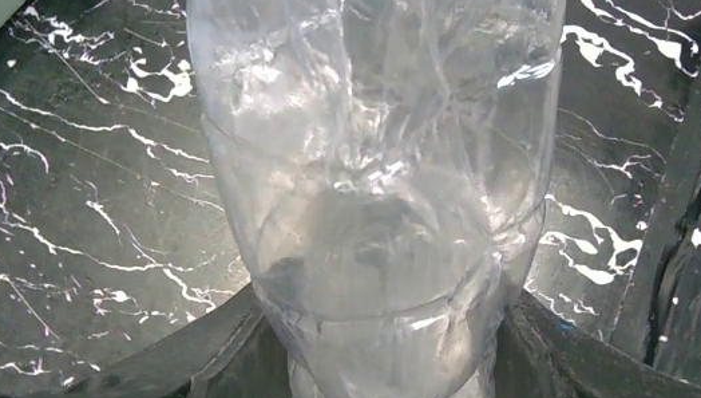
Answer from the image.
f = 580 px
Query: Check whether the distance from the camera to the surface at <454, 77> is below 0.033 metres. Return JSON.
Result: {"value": false}
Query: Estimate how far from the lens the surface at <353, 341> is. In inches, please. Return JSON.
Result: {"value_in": 3.5}
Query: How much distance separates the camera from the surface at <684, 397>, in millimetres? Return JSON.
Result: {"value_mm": 63}
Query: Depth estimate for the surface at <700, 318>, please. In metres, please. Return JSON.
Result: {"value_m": 0.359}
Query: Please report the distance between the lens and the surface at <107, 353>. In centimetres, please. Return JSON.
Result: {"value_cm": 33.8}
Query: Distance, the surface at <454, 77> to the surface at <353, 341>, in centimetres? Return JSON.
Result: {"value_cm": 4.2}
